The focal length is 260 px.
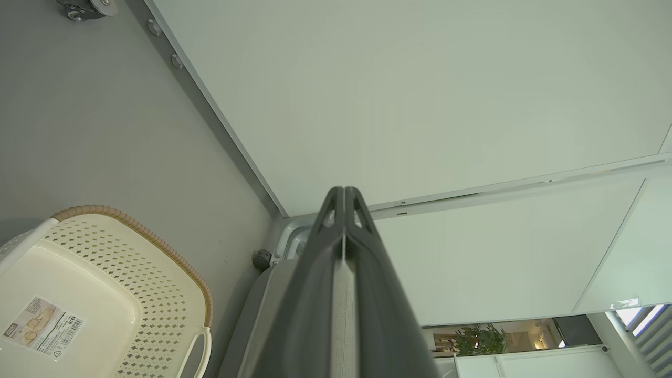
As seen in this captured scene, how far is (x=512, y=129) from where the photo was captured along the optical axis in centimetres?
65.6

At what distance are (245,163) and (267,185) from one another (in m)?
0.116

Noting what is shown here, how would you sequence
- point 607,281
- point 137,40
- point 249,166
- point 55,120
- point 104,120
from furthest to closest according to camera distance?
point 607,281 → point 249,166 → point 137,40 → point 104,120 → point 55,120

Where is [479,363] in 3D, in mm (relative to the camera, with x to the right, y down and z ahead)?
(1932, 2464, 3378)

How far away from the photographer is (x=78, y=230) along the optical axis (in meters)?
0.335

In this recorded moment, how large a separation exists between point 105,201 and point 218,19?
428 mm

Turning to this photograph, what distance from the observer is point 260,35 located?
559 millimetres

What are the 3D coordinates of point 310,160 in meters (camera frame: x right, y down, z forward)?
(-0.078, -0.062, 0.774)

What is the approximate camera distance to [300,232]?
0.964m

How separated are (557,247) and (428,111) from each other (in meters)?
0.782

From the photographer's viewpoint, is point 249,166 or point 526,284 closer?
point 249,166

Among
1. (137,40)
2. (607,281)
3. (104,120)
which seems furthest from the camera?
(607,281)

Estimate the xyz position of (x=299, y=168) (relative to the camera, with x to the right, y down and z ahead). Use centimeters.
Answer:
(-11.2, -4.1, 79.3)

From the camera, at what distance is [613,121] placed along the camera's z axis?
0.611 meters

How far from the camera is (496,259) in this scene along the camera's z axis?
3.297ft

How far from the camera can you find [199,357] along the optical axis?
1.382 feet

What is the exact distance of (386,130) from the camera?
27.15 inches

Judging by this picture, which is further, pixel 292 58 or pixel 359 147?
pixel 359 147

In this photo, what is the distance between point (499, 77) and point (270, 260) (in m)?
0.805

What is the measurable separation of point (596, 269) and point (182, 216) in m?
1.497

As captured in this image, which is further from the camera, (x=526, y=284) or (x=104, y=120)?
(x=526, y=284)

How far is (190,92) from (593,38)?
957mm

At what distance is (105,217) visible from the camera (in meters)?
0.324
